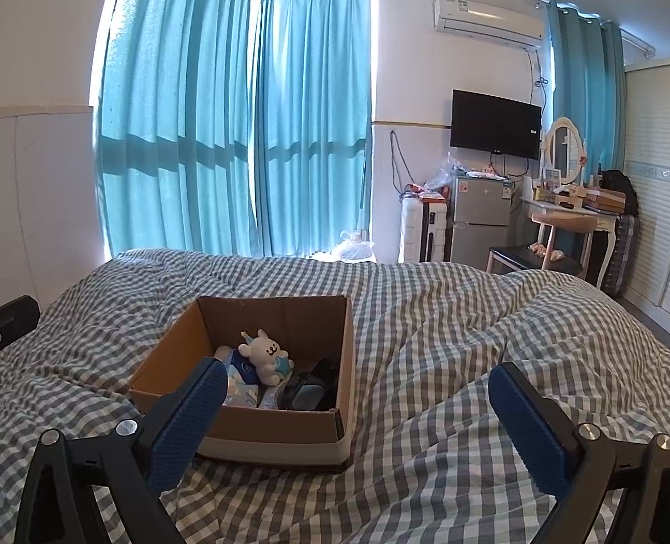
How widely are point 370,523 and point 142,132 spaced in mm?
1478

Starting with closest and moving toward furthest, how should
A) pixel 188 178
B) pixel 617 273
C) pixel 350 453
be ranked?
pixel 350 453, pixel 188 178, pixel 617 273

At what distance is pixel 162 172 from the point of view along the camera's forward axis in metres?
1.280

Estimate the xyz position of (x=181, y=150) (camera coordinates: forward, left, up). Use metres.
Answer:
(1.414, 0.792, 0.611)

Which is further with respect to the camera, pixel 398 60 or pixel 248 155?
pixel 248 155

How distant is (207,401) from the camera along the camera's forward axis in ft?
0.297

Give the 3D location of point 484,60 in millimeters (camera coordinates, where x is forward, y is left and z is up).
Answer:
(1811, -1083, 1593)

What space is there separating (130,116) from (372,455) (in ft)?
4.625

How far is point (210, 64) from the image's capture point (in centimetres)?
145.4

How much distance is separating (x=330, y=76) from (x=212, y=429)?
2.490 metres

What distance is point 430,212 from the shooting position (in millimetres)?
1885

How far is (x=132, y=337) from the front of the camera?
0.410m

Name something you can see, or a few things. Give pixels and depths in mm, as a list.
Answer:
- dark case (310, 385): 327 mm

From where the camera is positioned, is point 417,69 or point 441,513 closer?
point 441,513

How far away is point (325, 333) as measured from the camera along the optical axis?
41.8cm

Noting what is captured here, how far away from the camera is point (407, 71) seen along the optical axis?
195.9 centimetres

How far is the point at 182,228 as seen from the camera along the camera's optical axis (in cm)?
150.1

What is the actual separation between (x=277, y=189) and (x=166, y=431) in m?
2.531
